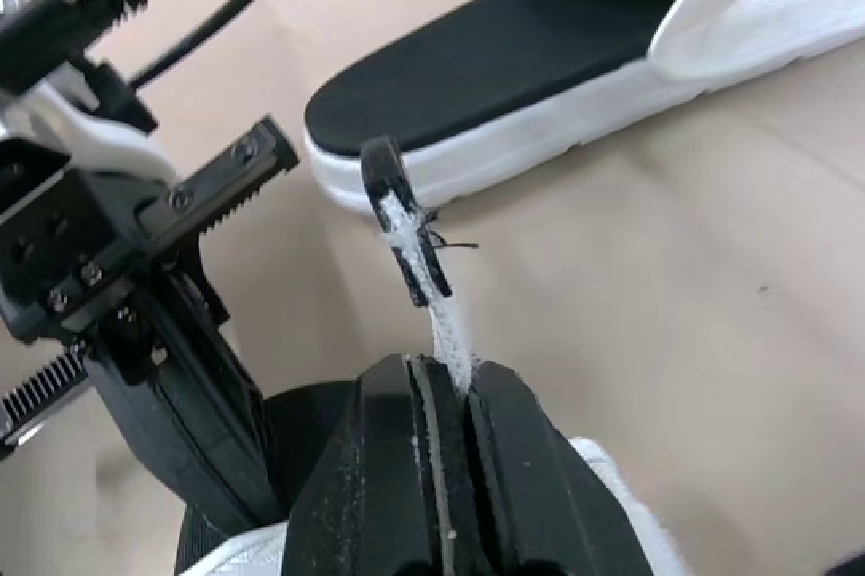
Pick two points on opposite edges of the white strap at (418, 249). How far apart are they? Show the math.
Physical size ≈ 3.3 cm
Endpoints: (373, 142), (471, 374)
Apparent size = √((471 − 373)² + (374 − 142)²) = 252 px
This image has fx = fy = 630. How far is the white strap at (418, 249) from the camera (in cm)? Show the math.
Depth = focal length × physical size / apparent size = 630 × 3.3 / 252 = 8.2 cm
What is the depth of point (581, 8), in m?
0.22
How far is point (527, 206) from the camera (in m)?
0.22
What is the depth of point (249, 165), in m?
0.15
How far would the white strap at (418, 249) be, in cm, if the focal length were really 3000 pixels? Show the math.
Depth = focal length × physical size / apparent size = 3000 × 3.3 / 252 = 39.3 cm
